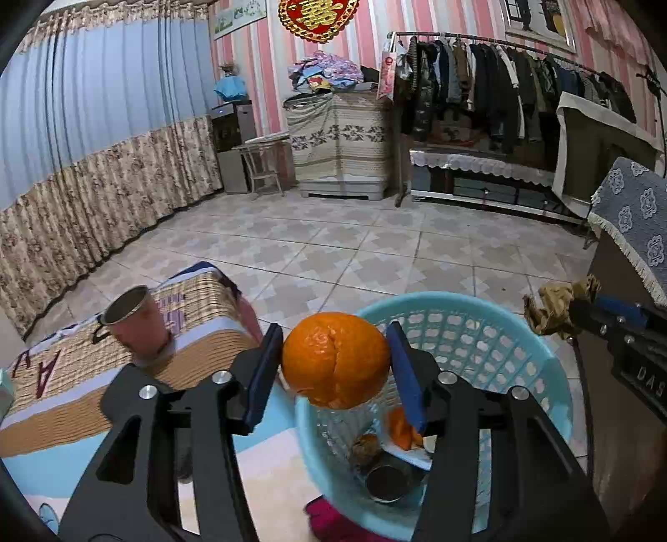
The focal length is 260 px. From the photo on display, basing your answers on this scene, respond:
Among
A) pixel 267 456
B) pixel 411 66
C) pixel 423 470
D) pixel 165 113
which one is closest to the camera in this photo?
pixel 267 456

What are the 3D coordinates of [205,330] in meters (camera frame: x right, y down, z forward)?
(-0.158, 0.081, 0.284)

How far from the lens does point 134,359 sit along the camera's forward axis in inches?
9.54

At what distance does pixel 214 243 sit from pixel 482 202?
6.429ft

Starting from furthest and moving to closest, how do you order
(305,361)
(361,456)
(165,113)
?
(165,113)
(361,456)
(305,361)

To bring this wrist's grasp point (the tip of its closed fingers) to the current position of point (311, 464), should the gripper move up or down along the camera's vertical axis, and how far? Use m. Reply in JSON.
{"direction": "down", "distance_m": 0.101}

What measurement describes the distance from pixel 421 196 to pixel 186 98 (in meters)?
2.605

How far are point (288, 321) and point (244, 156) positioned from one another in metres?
2.128

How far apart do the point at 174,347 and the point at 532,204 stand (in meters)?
2.190

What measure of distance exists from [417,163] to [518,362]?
1.800 meters

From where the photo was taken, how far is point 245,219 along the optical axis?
6.319ft

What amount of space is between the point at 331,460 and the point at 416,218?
5.424 ft

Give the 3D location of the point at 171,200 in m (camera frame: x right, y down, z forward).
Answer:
(-1.702, -0.684, 2.274)

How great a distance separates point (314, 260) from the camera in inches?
52.14

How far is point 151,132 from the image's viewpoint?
1.811 meters

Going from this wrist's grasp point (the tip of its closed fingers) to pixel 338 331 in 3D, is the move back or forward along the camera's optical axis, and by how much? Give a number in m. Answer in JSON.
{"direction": "back", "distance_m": 0.032}

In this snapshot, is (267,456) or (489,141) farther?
(489,141)

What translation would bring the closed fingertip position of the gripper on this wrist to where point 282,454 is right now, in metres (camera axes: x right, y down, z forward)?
(-0.040, 0.116, 0.032)

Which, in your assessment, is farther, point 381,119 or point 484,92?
point 381,119

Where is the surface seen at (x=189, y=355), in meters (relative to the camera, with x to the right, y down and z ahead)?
(-0.166, 0.104, 0.251)

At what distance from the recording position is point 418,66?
126.2 centimetres

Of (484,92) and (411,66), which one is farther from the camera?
(411,66)

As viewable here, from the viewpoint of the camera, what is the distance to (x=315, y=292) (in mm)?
1108

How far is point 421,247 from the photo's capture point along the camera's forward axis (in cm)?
132.9

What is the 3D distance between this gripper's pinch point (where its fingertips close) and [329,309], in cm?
89.0

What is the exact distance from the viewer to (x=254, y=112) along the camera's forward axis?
2.377 meters

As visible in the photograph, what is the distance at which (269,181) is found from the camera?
8.223 ft
